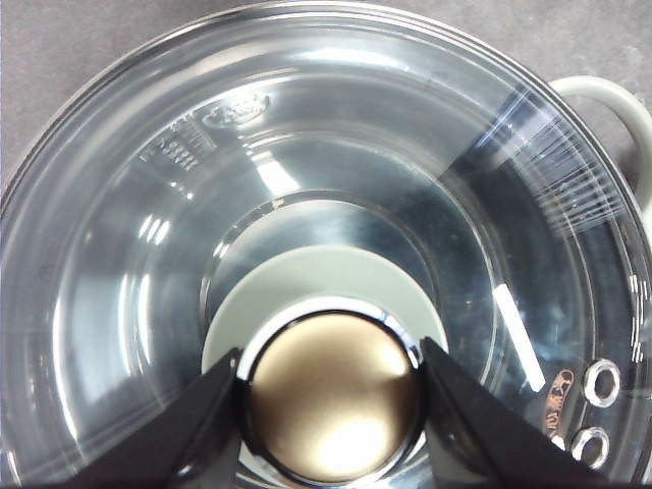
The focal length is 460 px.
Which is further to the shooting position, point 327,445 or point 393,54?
point 393,54

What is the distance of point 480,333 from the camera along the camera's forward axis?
0.260 meters

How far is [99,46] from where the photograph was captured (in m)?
0.297

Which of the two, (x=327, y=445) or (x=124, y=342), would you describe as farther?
(x=124, y=342)

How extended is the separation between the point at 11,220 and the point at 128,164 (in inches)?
1.77

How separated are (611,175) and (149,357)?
0.223m

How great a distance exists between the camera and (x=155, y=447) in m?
0.077

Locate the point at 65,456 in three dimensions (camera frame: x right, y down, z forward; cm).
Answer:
(-10.0, 7.8, 17.0)

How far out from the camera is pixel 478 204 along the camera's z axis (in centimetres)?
23.2

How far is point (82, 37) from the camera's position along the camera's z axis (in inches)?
11.67

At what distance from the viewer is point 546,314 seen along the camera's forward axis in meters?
0.198

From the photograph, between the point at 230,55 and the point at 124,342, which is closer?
the point at 230,55

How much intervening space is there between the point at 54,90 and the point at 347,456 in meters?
0.301

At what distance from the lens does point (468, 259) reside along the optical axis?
0.859ft

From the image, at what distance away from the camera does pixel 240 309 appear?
13.2cm

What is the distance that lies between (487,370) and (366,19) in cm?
18.7

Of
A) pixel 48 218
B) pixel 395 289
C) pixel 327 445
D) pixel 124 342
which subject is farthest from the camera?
pixel 124 342

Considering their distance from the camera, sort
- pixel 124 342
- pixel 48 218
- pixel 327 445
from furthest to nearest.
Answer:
pixel 124 342 > pixel 48 218 > pixel 327 445

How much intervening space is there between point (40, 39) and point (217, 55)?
210mm

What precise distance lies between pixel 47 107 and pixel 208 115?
0.567ft

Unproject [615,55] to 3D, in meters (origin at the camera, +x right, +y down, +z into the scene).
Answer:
(0.191, -0.130, 0.320)

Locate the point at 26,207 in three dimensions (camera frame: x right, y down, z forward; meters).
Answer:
(-0.104, -0.012, 0.156)

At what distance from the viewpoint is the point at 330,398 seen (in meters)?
0.105
